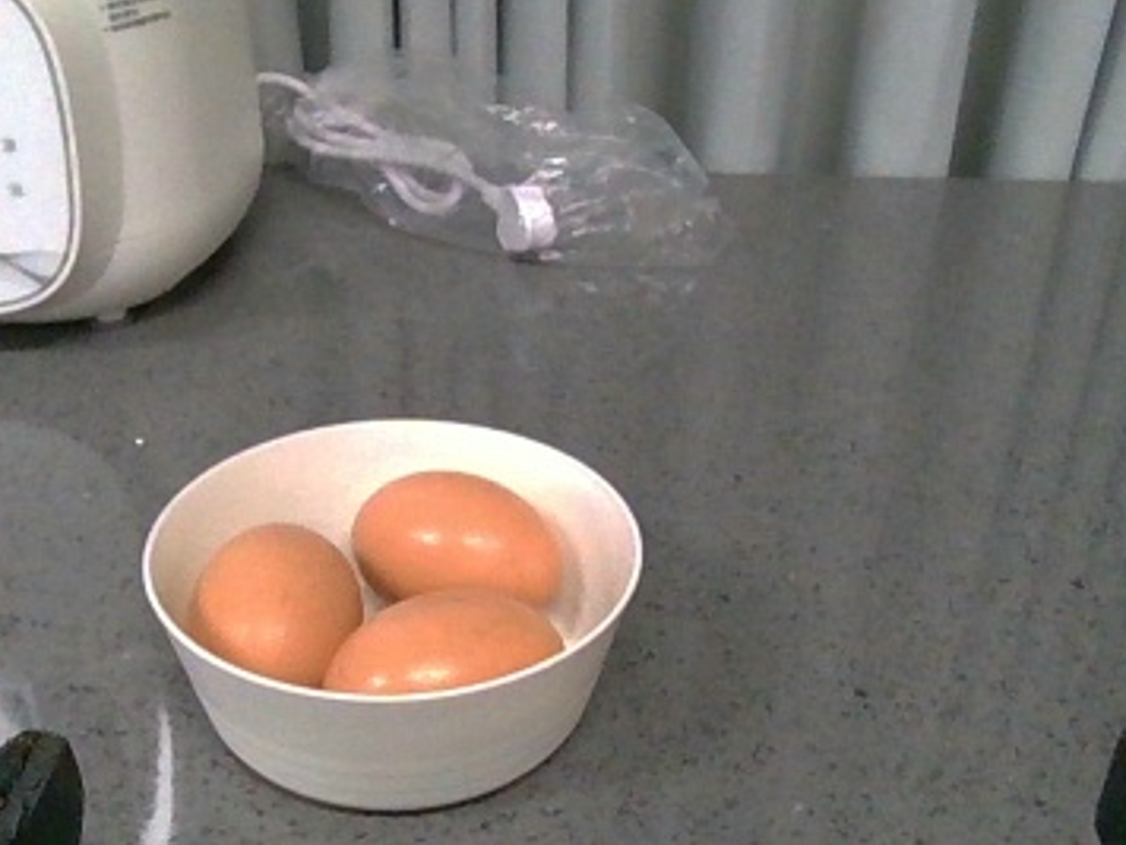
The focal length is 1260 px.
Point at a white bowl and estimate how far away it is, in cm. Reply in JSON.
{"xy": [346, 751], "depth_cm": 26.7}
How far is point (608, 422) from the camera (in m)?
0.455
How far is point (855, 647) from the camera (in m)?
0.343
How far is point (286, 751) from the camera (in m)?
0.275
